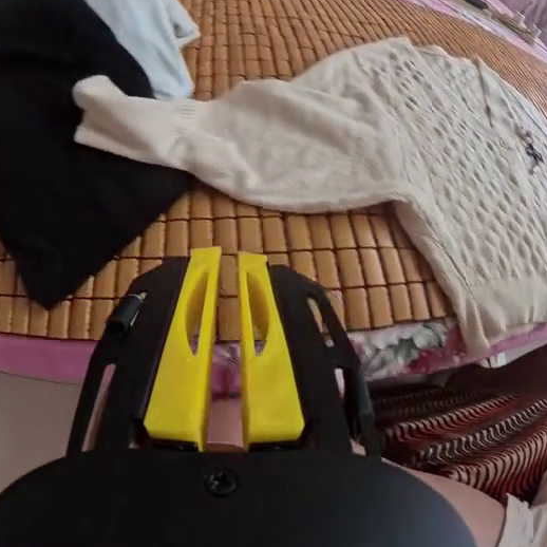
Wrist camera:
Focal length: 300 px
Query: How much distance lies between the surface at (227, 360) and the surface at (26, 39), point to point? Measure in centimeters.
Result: 33.8
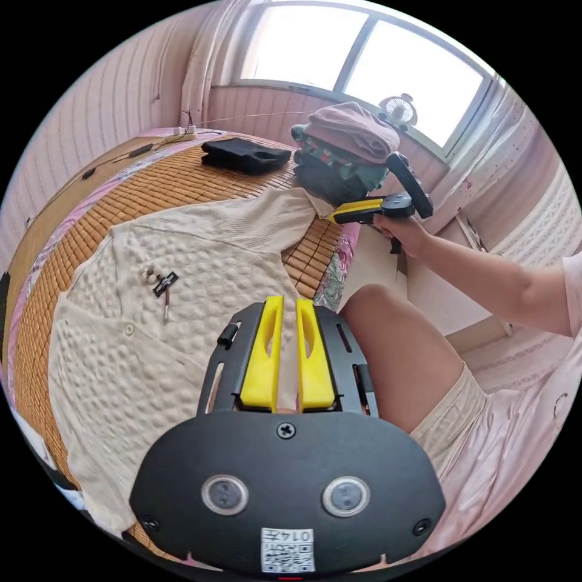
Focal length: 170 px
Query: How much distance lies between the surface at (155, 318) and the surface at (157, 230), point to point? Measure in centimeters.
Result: 21.2
